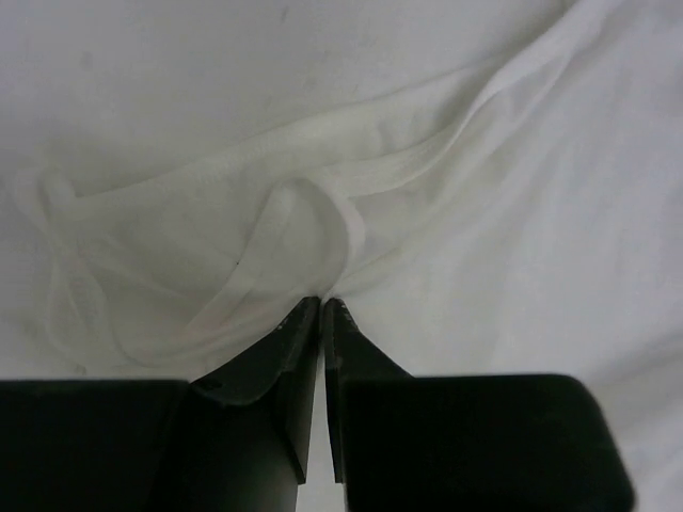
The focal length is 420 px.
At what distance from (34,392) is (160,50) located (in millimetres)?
137

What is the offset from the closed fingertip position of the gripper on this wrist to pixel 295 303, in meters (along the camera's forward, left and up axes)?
(0.006, 0.010, 0.001)

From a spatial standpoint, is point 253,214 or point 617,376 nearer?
point 253,214

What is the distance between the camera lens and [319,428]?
17.1 centimetres

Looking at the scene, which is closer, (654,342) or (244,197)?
(244,197)

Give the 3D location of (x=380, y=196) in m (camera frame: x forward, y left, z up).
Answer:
(0.152, -0.017, 0.024)

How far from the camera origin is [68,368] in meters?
0.155

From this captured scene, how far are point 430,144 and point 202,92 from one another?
3.23 inches

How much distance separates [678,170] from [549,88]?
6.7 centimetres

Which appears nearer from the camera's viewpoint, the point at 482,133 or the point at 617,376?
the point at 482,133

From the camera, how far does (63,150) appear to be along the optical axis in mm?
140

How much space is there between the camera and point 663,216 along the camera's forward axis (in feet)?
0.560

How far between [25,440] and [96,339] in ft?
0.453

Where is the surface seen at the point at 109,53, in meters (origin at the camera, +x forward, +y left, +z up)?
(0.137, 0.074, 0.069)

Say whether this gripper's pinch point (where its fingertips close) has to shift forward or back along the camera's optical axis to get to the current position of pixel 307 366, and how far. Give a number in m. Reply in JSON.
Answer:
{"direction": "back", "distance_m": 0.035}

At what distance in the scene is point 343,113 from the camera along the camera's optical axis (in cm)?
14.6

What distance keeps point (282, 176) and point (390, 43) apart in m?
0.060

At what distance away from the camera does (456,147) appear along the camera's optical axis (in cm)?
15.1

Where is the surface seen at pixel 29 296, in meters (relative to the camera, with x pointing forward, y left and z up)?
(0.148, 0.110, -0.012)

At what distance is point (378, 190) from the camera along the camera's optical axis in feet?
0.495

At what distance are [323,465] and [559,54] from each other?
188 millimetres

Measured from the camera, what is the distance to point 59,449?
3.1cm

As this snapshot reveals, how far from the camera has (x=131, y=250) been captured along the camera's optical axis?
147mm

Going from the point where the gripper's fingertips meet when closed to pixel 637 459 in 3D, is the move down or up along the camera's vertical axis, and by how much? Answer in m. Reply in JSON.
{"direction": "down", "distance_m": 0.073}

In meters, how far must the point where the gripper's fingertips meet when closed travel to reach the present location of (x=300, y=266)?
0.017
